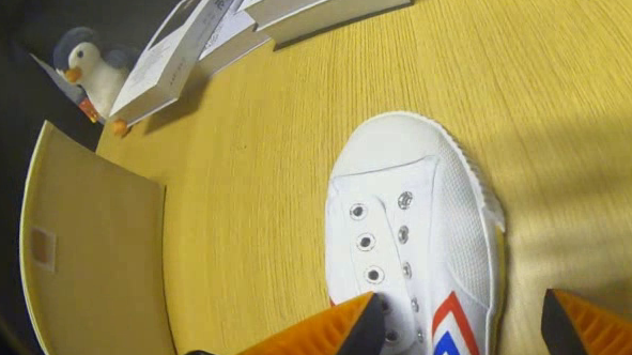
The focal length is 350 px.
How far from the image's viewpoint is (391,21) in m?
0.29

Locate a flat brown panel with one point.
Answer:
(89, 268)

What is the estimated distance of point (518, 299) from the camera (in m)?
0.15

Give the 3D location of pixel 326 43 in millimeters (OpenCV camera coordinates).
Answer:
(1, -148, 325)

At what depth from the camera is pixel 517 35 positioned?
0.21 m

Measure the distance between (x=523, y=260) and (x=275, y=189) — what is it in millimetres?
197

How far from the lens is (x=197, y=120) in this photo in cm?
42.8

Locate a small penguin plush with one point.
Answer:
(89, 71)

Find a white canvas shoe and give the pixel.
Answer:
(420, 215)

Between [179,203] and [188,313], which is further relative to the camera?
[179,203]

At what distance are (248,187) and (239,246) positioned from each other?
0.192 ft

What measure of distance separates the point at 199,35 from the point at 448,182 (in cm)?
42.6

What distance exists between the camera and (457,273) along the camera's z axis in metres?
0.14

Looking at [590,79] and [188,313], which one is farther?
[188,313]

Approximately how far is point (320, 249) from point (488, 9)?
0.25 meters

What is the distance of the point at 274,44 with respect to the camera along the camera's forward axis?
1.262 ft

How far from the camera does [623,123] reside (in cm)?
14.2

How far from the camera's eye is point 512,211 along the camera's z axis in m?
0.17

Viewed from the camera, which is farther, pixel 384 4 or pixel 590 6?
pixel 384 4

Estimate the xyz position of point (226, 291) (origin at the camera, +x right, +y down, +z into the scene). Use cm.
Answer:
(-8.7, 11.0, 29.0)
